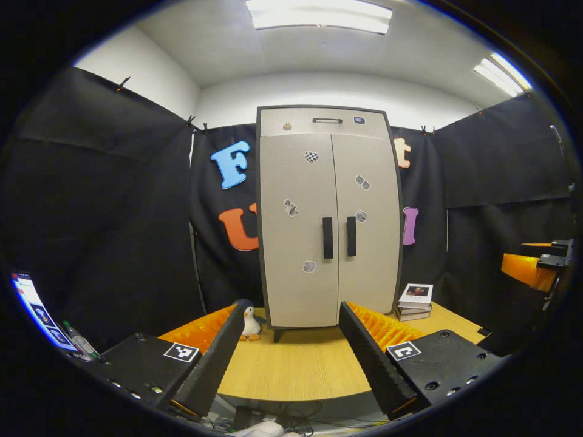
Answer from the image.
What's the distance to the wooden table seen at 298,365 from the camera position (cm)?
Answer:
50.1 centimetres
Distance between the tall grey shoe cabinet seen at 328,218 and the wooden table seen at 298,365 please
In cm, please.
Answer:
61.1 centimetres
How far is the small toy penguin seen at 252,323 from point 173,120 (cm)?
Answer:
137.6 centimetres
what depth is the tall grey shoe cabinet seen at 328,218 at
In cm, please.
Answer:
62.0 centimetres
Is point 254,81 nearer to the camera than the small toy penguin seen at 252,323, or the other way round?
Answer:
The small toy penguin seen at 252,323
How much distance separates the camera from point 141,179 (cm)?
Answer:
77.1 centimetres
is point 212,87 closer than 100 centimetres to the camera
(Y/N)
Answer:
N
